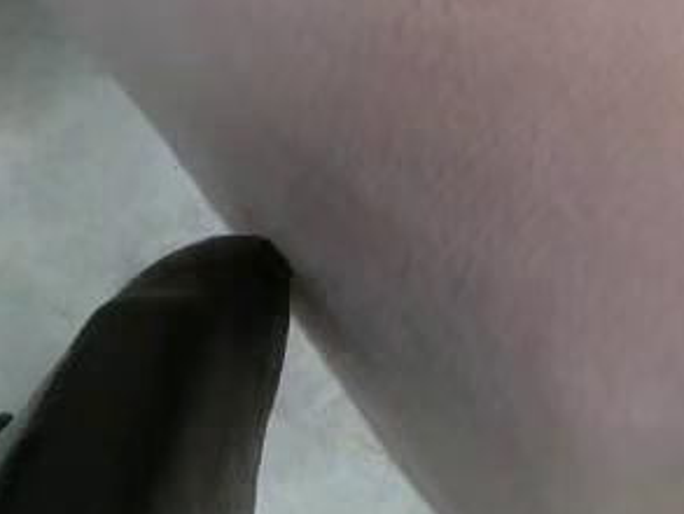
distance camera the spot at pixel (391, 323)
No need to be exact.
3 in.
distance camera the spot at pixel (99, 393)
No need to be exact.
3 in.
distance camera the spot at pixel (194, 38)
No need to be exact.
3 in.
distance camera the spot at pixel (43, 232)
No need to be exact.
25 in.
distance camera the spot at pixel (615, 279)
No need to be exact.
3 in.
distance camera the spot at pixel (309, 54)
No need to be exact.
3 in.
